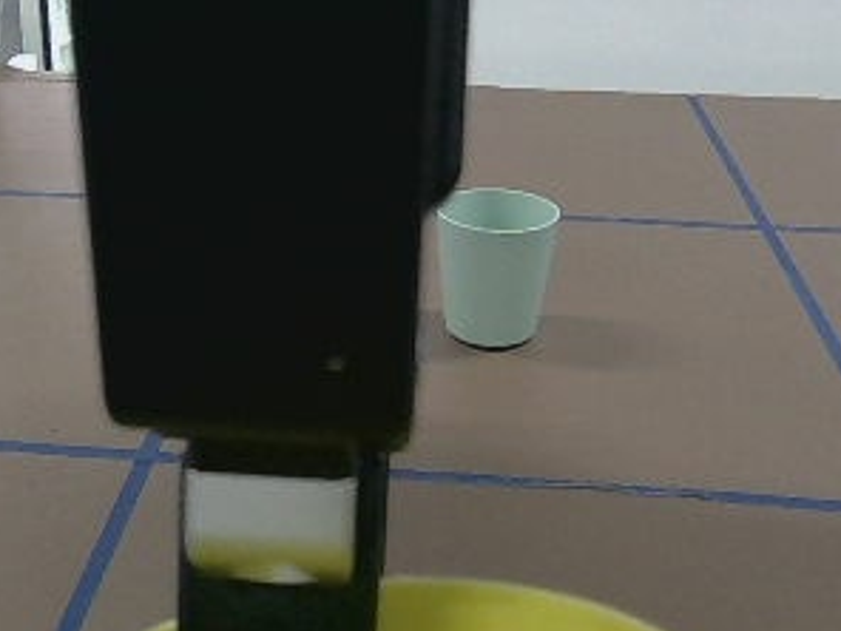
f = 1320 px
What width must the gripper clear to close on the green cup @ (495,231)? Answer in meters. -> 0.066 m.
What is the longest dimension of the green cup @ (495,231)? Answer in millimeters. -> 106 mm.
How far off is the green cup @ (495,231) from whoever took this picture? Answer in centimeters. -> 79.5 cm.
